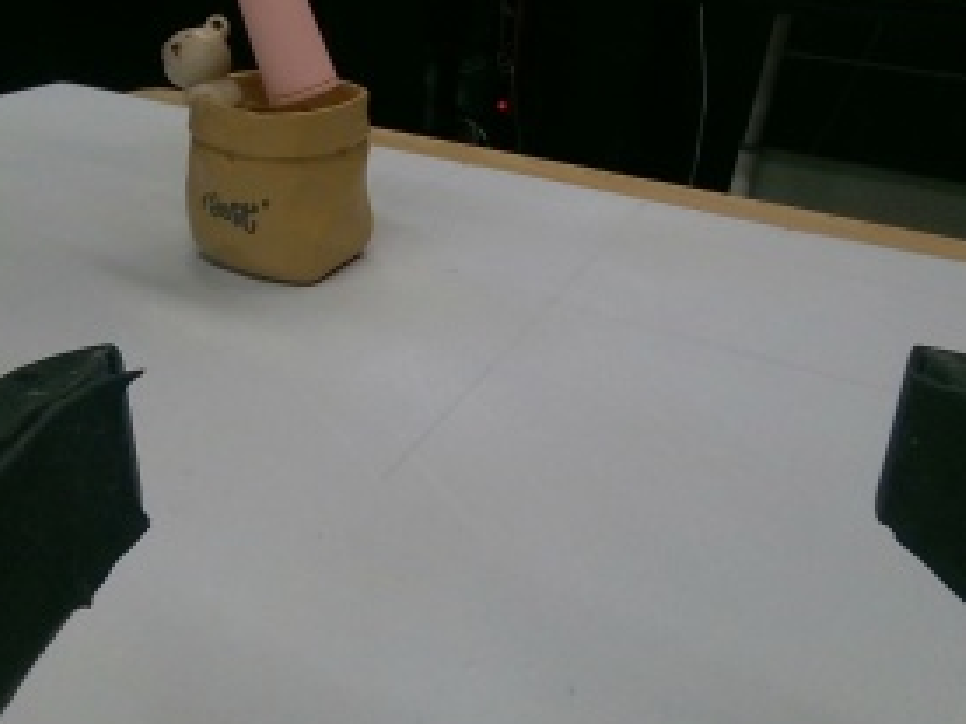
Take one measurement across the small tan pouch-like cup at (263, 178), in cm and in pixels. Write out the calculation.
Actual span ≈ 7.6 cm
Edges: (190, 178), (365, 178)
Apparent span = 365 - 190 = 175 px
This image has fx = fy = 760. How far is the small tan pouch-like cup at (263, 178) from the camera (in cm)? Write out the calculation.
Distance from the camera = focal length × actual span / apparent span = 760 × 7.6 / 175 = 33.0 cm
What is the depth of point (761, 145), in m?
1.590
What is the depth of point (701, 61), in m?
1.584
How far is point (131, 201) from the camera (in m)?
0.420
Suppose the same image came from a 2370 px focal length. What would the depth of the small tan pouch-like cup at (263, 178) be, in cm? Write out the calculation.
Distance from the camera = focal length × actual span / apparent span = 2370 × 7.6 / 175 = 102.9 cm
